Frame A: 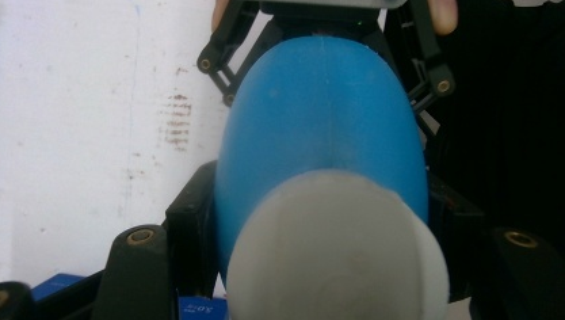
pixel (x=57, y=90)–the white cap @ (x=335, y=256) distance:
458 millimetres
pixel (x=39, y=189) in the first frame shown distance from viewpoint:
396 millimetres
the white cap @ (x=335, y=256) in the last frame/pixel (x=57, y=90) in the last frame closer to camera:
the white cap @ (x=335, y=256) in the last frame
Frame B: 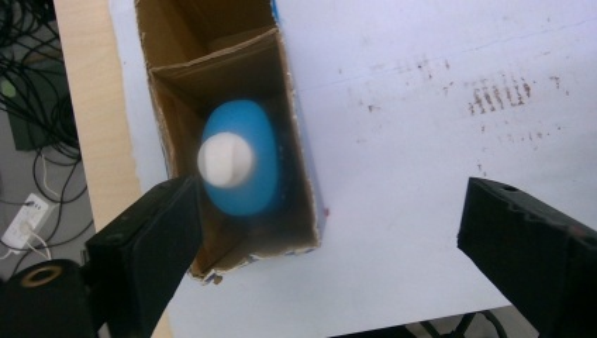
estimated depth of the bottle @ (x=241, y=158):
180 millimetres
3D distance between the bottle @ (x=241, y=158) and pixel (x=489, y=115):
318 millimetres
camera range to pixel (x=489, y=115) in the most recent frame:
357 millimetres
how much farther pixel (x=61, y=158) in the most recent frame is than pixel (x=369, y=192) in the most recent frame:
745 millimetres
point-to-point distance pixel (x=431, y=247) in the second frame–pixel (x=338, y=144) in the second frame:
164 millimetres
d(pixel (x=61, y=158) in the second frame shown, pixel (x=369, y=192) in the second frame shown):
1214 millimetres
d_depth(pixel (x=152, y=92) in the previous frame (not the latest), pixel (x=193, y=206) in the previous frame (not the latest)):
302 millimetres
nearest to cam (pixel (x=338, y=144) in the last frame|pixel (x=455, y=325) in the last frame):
pixel (x=338, y=144) in the last frame
